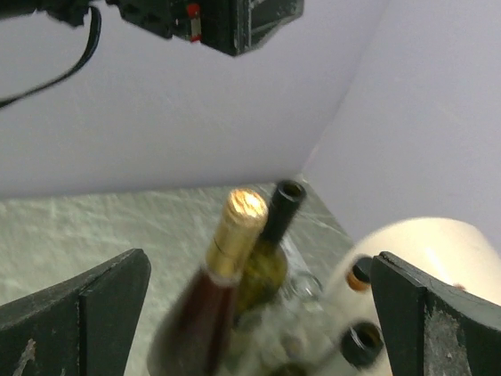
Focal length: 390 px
jaw tip to the dark labelled bottle at pixel 265,271 distance: 23.8cm
